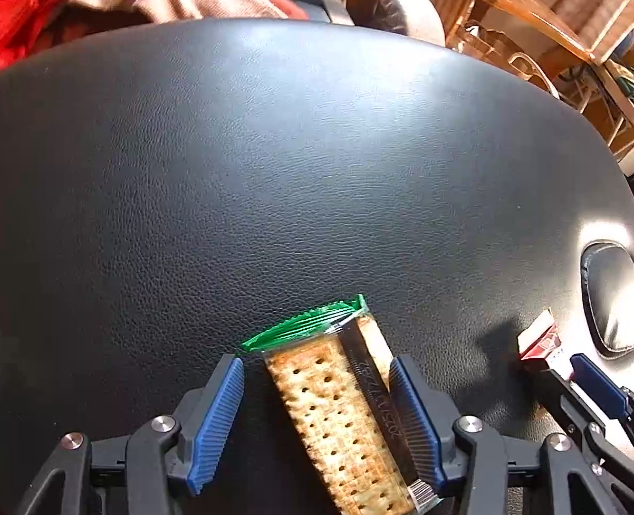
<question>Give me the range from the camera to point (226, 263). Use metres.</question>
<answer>That's 0.140 metres.</answer>
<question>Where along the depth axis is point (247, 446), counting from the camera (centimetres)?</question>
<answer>I'd estimate 11.5 centimetres.</answer>
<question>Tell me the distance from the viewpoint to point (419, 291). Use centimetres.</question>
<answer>Point (419, 291) sits about 15.6 centimetres away.</answer>
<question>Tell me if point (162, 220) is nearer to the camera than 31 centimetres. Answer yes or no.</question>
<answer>Yes</answer>
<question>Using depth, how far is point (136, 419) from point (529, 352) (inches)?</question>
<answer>Straight line: 7.8 inches.</answer>
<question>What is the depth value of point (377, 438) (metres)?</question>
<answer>0.107 metres, roughly.</answer>
